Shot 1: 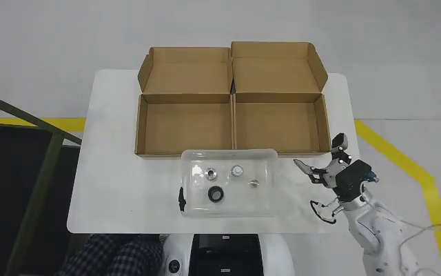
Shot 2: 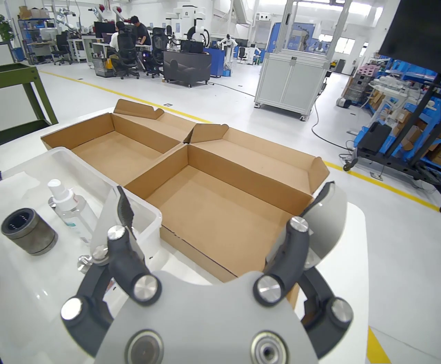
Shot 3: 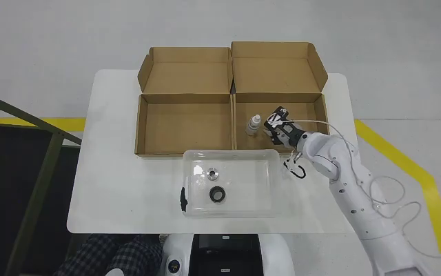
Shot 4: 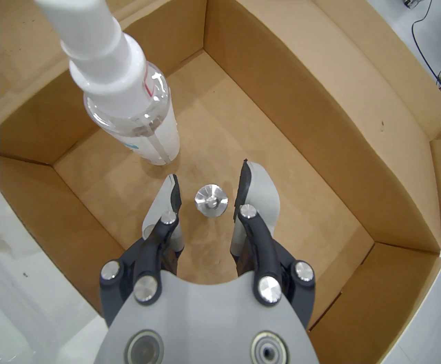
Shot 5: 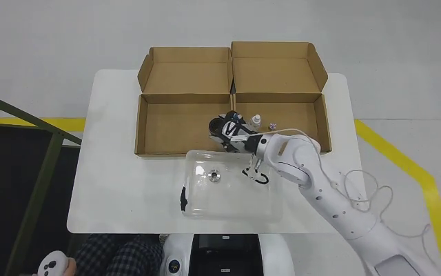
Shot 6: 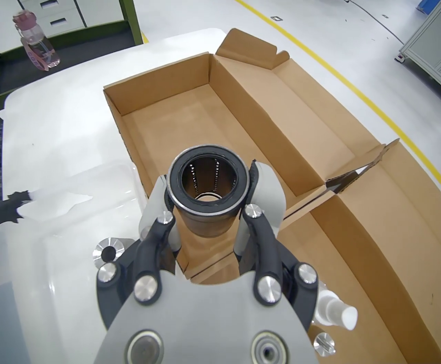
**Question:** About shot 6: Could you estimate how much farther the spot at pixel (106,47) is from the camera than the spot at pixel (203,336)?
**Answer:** ~0.66 m

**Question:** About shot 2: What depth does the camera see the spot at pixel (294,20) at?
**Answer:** ~2.02 m

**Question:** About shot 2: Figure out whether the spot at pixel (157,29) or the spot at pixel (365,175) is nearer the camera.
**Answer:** The spot at pixel (365,175)

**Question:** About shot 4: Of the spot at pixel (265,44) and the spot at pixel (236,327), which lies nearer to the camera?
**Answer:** The spot at pixel (236,327)

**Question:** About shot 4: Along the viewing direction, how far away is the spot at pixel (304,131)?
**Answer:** ~0.16 m

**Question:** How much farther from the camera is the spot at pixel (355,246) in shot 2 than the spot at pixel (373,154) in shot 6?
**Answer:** 0.09 m

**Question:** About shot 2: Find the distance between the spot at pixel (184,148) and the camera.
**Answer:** ~0.43 m

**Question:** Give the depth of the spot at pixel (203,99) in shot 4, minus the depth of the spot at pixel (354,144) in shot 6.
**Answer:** -0.16 m

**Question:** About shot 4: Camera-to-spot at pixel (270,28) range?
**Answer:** ~0.12 m

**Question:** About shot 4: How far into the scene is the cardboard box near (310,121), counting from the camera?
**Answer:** ~0.15 m

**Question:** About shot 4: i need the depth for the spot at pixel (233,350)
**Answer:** ~0.04 m

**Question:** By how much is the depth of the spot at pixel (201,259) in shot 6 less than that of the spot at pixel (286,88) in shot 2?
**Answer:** 2.12 m

